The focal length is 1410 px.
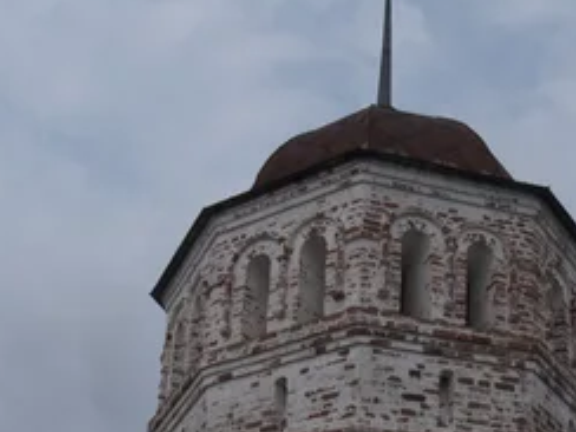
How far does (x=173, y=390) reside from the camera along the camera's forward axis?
54.7 ft

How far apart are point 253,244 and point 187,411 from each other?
6.67 feet

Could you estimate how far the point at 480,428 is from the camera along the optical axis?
14254 mm

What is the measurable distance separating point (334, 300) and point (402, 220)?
119 centimetres

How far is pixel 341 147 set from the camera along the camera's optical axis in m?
16.1

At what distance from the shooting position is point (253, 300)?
51.8 ft

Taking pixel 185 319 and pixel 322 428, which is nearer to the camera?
pixel 322 428

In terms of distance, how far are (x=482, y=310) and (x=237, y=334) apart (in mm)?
2704

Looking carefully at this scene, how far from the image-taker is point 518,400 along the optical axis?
14553mm

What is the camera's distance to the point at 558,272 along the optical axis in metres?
16.1

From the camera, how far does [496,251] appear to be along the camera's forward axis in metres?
15.4

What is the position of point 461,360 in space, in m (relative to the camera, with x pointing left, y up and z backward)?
(-1.81, -1.50, -14.60)

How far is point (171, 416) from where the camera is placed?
1641cm

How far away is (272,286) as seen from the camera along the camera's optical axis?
15561 millimetres

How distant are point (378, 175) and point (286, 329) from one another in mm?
1953

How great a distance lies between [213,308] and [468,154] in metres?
3.42

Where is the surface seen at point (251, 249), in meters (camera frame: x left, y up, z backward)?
(0.41, -0.38, -16.02)

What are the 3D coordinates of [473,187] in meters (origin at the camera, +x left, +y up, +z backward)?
(-2.05, 0.31, -15.55)

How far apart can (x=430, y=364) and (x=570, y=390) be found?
6.37 ft
